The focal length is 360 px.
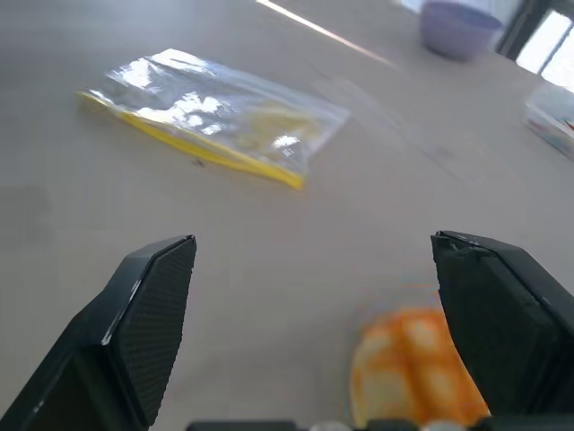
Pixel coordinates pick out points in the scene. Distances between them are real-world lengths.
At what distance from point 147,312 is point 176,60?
372 mm

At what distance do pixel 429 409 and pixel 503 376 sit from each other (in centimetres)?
8.9

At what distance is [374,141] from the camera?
35.5cm

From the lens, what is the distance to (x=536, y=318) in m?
0.061

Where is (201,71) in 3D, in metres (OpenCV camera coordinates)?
(-0.087, -0.155, 0.372)

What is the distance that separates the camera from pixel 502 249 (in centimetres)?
7.6

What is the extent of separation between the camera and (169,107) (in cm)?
31.8

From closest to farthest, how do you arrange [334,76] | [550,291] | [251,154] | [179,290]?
[550,291] < [179,290] < [251,154] < [334,76]

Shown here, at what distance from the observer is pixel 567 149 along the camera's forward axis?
412 mm

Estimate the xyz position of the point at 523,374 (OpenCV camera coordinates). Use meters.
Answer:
(0.044, 0.029, 0.064)

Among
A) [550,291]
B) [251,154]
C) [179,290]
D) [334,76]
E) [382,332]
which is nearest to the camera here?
[550,291]

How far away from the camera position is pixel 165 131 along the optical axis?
296 mm

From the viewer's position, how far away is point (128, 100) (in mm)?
315

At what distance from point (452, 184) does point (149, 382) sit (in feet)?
1.069

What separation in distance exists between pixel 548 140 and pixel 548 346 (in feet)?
1.562

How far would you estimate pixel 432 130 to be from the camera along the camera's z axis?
39.4 cm

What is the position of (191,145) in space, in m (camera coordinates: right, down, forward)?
(-0.075, -0.059, 0.291)

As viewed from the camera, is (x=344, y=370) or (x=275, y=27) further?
(x=275, y=27)

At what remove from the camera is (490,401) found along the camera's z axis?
2.86 inches

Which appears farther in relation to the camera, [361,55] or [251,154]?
[361,55]

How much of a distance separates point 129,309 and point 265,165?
0.766ft

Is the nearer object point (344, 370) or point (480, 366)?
point (480, 366)

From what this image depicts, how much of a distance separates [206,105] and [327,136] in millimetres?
119
